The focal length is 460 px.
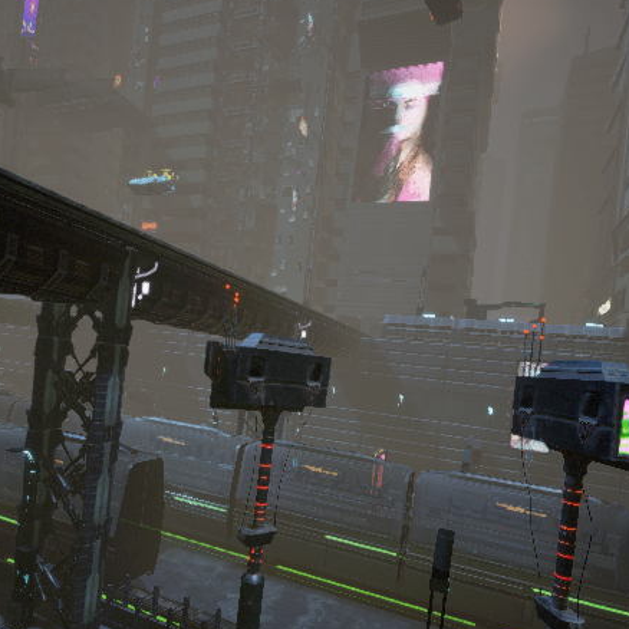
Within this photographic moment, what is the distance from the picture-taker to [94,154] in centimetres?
7383

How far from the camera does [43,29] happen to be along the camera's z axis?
7155 centimetres

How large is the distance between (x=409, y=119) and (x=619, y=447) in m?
70.9

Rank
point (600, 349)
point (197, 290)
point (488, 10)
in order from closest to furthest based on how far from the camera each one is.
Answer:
1. point (197, 290)
2. point (600, 349)
3. point (488, 10)

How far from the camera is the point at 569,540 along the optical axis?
8185 millimetres

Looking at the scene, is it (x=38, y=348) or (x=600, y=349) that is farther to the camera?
(x=600, y=349)

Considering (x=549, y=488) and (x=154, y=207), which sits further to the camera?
(x=154, y=207)

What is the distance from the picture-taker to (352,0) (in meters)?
60.3

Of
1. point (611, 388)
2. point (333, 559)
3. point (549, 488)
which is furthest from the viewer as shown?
point (333, 559)

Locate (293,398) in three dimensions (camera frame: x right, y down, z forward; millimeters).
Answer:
(-503, 1999, 10525)

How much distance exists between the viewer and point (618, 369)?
8021mm

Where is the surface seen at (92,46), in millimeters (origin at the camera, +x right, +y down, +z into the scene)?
(-33892, -40033, 73519)

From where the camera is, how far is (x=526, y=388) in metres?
9.47

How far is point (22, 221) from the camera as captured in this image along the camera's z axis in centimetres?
1013

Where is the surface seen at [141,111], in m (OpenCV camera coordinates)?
(-22.27, -25.48, 61.16)

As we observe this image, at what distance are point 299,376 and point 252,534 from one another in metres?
3.79

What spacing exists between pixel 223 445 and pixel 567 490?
36768 mm

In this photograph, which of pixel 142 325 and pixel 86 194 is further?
pixel 86 194

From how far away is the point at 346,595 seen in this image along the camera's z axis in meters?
19.5

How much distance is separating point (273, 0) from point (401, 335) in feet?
158

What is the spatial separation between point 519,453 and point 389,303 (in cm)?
2085

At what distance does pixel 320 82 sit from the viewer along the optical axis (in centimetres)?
5787

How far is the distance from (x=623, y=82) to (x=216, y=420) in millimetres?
68076
